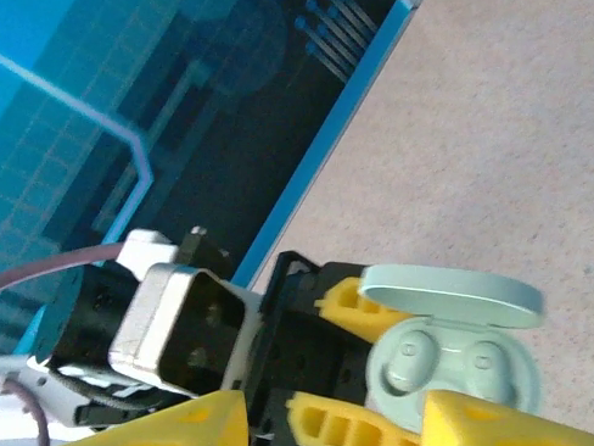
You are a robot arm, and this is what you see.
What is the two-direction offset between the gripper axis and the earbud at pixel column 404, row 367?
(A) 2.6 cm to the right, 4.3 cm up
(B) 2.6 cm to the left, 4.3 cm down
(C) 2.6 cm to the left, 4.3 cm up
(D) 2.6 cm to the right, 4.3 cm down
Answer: D
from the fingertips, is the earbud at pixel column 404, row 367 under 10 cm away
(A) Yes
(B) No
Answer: A
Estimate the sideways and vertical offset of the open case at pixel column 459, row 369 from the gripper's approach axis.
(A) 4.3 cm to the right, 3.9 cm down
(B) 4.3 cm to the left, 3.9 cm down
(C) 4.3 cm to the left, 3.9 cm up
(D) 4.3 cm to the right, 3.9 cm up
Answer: A
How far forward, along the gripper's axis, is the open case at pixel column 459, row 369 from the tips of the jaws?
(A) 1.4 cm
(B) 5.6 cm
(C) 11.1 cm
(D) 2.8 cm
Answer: B
